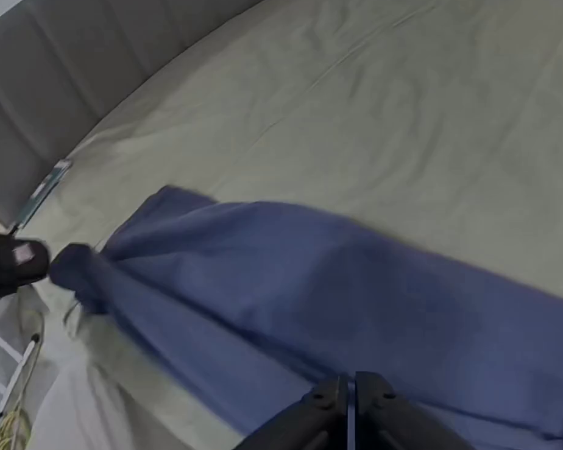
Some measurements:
The surface at 94,2 — depth, in cm? Just the number. 62.4
How distant is the surface at 475,377 from the surface at 391,355, in cm? Just the number. 5.8
Which sits further from the lens, the surface at 322,399 or the surface at 124,3? surface at 124,3
What's the camera depth reading for the surface at 520,58, in cm? Just the number. 37.7
Could you tell me how far apart the surface at 124,3 and the surface at 454,298 really are, in cm? Just the number. 90.7
